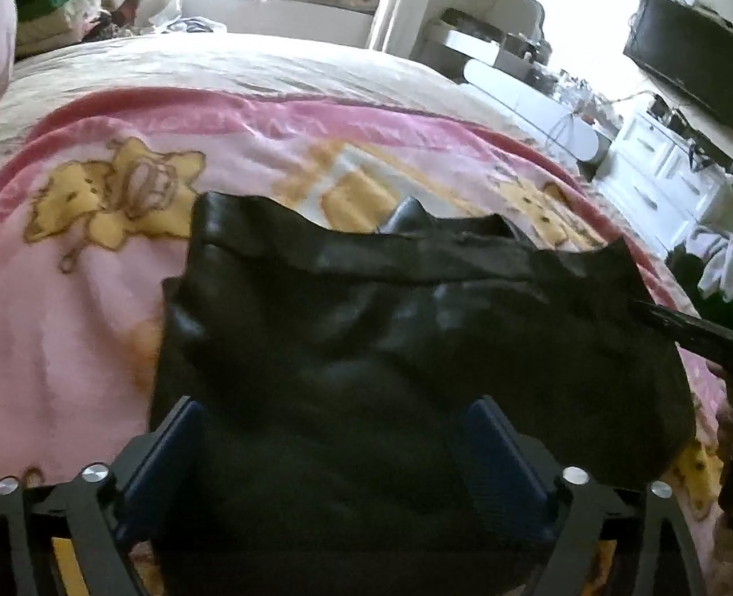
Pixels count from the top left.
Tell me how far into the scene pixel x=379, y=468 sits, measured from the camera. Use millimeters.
Approximately 135 millimeters.
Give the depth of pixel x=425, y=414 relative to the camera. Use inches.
Roughly 6.3 inches.
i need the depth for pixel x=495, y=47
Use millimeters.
I'd say 1658 millimeters.
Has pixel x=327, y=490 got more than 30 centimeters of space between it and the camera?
no
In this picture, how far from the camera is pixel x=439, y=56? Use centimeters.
Somewhere near 229.8 centimeters.
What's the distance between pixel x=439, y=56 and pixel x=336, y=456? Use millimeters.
Estimated: 3006 millimeters.
